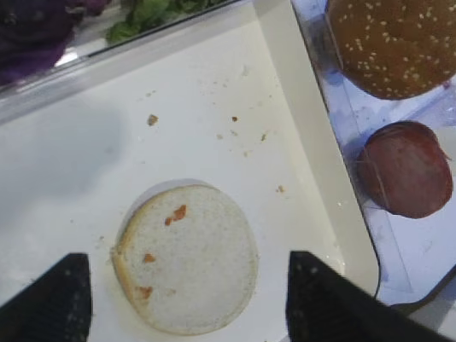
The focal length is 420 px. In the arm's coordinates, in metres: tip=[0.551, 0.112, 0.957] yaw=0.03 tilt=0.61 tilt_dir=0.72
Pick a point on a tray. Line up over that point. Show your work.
Tray: at (37, 188)
Spot straight below the gripper: (82, 237)
Offset right in the picture ≈ -0.023 m
Offset up in the picture ≈ 0.027 m
Picture right, in the arm's axes = (cos(yaw), sin(yaw)) = (cos(0.03), sin(0.03)) = (1.000, 0.030)
Picture up, in the arm's axes = (-sin(yaw), cos(yaw)) = (-0.030, 1.000)
Move = offset right × picture right + offset up × picture up = -0.023 × (1.000, 0.030) + 0.027 × (-0.030, 1.000) = (-0.024, 0.026) m
Target = tip + move = (0.551, 0.112) + (-0.024, 0.026) = (0.527, 0.138) m
Distance to move = √((-0.024)² + 0.026²) = 0.035 m
Already lined up (within 0.02 m)? 0.035 ≥ 0.02, so no
